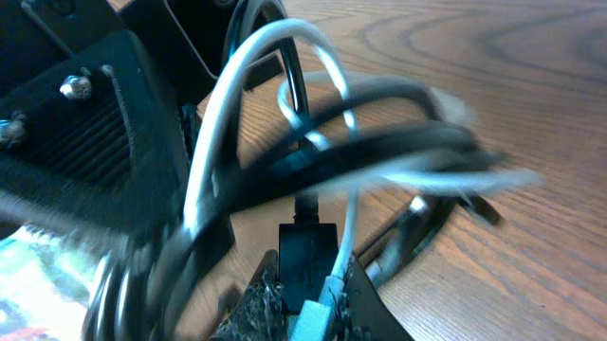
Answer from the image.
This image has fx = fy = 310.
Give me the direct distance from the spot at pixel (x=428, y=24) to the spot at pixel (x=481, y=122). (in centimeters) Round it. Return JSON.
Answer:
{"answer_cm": 18}
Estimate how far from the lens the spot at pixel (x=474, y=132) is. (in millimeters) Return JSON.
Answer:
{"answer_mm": 329}
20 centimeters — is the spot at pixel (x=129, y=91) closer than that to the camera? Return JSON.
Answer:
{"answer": true}
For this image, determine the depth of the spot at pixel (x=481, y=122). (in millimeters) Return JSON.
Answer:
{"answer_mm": 327}
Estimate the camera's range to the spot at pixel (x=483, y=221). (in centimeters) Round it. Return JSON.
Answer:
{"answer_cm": 29}
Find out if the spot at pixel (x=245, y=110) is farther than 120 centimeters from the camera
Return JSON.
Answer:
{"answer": false}
